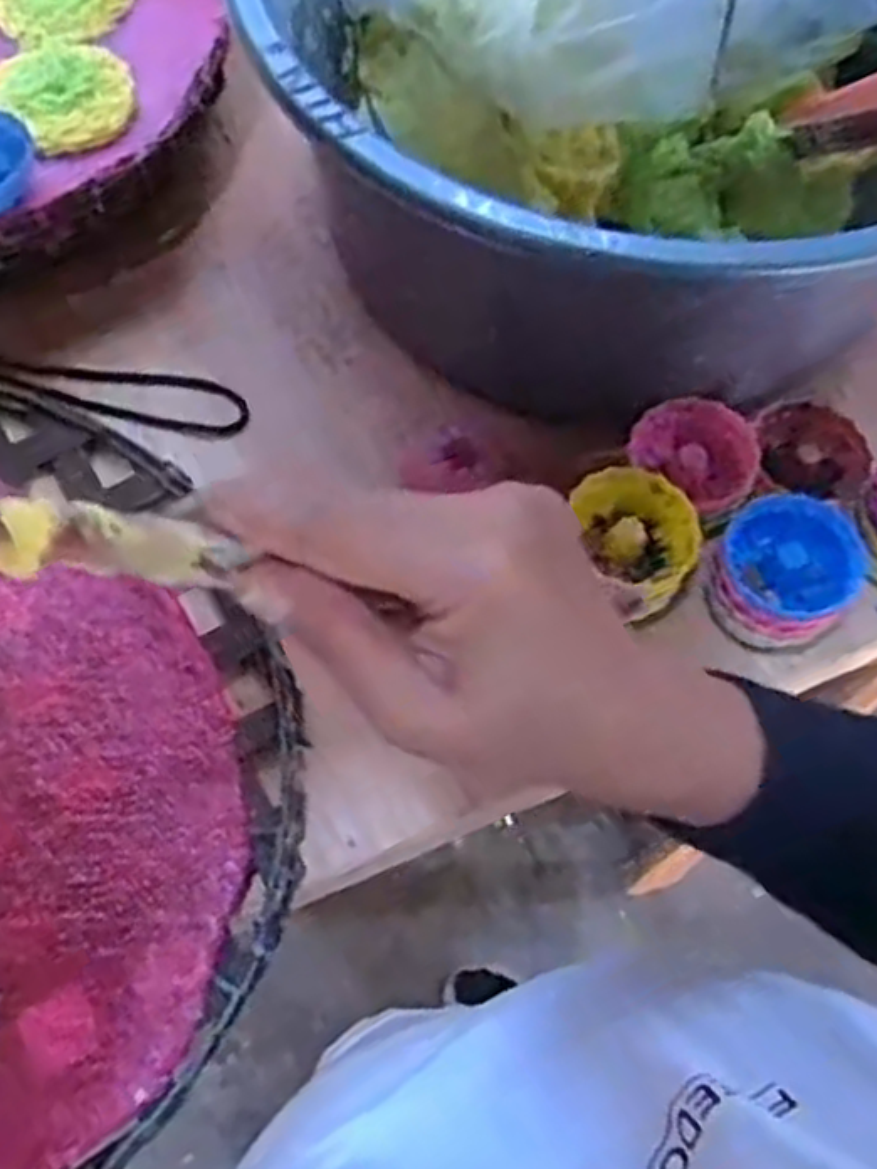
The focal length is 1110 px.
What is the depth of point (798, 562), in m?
0.508
